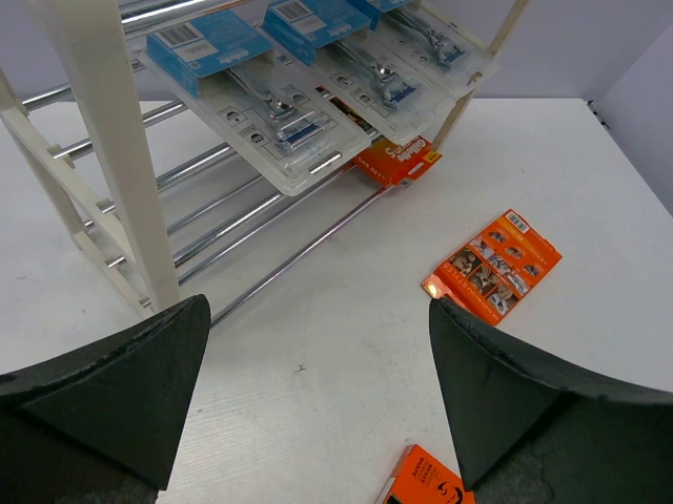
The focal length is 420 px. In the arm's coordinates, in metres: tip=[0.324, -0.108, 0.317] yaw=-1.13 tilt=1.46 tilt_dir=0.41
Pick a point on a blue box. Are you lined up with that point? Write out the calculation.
Blue box: at (195, 49)
Spot straight below the gripper: (260, 437)
Error right in the picture ≈ -0.096 m
Error up in the picture ≈ 0.249 m
Picture right, in the arm's axes = (cos(yaw), sin(yaw)) = (cos(-1.13), sin(-1.13)) = (0.427, -0.904)
Picture up, in the arm's axes = (-sin(yaw), cos(yaw)) = (0.904, 0.427)
Move = error right * picture right + error up * picture up = -0.096 * (0.427, -0.904) + 0.249 * (0.904, 0.427) = (0.184, 0.193) m
Target = tip + move = (0.324, -0.108) + (0.184, 0.193) = (0.508, 0.085) m
Length of the move = sqrt(0.184^2 + 0.193^2) = 0.267 m
Lined up (within 0.02 m)? 0.267 >= 0.02, so no
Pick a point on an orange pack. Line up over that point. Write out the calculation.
Orange pack: at (496, 268)
Spot straight below the gripper: (260, 437)
Error right in the picture ≈ 0.278 m
Error up in the picture ≈ 0.212 m
Picture right, in the arm's axes = (cos(yaw), sin(yaw)) = (cos(-1.13), sin(-1.13)) = (0.427, -0.904)
Picture up, in the arm's axes = (-sin(yaw), cos(yaw)) = (0.904, 0.427)
Move = error right * picture right + error up * picture up = 0.278 * (0.427, -0.904) + 0.212 * (0.904, 0.427) = (0.310, -0.161) m
Target = tip + move = (0.324, -0.108) + (0.310, -0.161) = (0.634, -0.269) m
Length of the move = sqrt(0.310^2 + (-0.161)^2) = 0.349 m
Lined up to begin with (within 0.02 m)? 0.349 >= 0.02, so no
